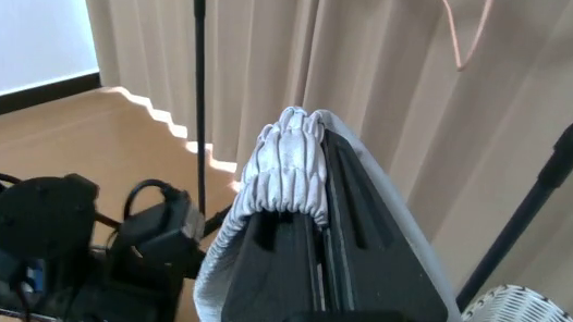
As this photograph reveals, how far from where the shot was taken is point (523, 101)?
25.18 inches

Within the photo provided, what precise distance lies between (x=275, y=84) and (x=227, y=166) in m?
0.493

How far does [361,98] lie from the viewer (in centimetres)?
83.9

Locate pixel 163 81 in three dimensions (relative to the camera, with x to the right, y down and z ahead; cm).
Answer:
(-46.4, -30.3, 133.6)

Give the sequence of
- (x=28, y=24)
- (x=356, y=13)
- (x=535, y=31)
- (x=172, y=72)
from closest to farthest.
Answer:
(x=535, y=31) → (x=356, y=13) → (x=172, y=72) → (x=28, y=24)

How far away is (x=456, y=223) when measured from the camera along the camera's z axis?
0.848m

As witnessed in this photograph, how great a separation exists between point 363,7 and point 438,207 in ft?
1.626

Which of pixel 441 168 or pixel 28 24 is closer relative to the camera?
pixel 441 168

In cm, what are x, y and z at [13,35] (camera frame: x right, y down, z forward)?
(-130.3, -60.1, 165.9)

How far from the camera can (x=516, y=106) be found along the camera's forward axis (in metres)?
0.649

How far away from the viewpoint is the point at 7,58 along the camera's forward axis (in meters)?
1.690

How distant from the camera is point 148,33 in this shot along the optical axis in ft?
4.080

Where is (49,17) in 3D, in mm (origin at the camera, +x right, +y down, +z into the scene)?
(-1159, -700, 1700)

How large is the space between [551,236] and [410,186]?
30.1cm

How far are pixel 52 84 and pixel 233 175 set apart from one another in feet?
3.881

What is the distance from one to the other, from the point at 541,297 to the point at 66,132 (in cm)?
171.3

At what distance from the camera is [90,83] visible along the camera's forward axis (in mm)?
1910

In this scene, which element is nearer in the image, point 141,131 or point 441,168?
point 441,168

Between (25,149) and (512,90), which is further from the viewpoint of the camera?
(25,149)

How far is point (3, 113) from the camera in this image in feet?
5.439

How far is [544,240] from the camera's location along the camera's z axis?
74.2 cm

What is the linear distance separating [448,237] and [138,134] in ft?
4.180

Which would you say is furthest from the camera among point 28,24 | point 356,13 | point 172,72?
point 28,24
